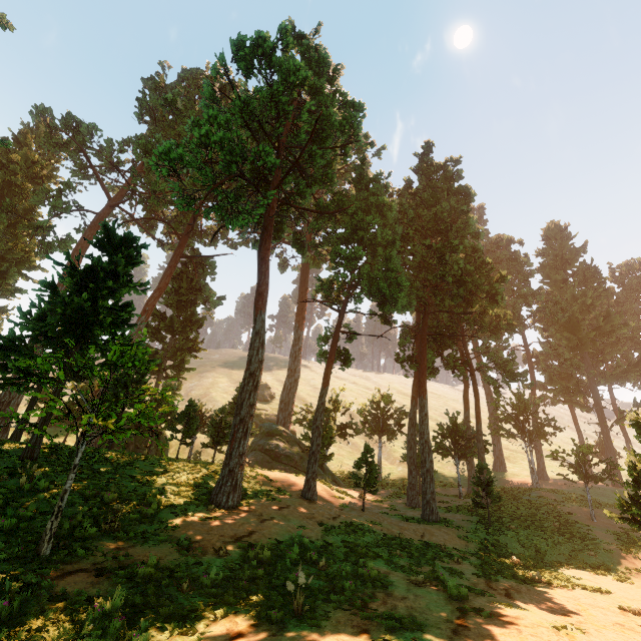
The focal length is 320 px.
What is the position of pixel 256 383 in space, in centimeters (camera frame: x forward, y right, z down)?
(1538, -305, 300)

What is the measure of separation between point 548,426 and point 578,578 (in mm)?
20007

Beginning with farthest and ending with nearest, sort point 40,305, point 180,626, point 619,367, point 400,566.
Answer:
1. point 619,367
2. point 40,305
3. point 400,566
4. point 180,626

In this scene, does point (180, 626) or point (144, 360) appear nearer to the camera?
point (180, 626)

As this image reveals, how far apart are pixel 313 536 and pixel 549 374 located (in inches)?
1395

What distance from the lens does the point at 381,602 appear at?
7719 mm

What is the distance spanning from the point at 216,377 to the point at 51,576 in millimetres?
60222

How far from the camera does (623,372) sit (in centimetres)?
3450

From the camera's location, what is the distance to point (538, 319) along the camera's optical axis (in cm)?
3847

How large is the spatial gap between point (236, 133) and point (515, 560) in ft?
81.9

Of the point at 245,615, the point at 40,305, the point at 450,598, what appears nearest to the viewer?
the point at 245,615

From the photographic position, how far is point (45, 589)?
6387mm

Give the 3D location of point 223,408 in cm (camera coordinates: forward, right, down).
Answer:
(2155, -650, 589)

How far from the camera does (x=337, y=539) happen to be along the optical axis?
41.4 ft

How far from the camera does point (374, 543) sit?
13531mm

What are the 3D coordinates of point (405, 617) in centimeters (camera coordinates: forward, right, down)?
(699, 185, 648)

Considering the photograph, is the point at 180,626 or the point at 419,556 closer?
the point at 180,626

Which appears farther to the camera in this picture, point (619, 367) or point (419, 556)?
point (619, 367)

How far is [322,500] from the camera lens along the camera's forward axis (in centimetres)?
1808

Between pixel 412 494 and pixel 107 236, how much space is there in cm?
2611

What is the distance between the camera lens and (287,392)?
111 feet

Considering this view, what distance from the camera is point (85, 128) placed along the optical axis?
3566 cm

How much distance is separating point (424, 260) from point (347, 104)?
13.1m
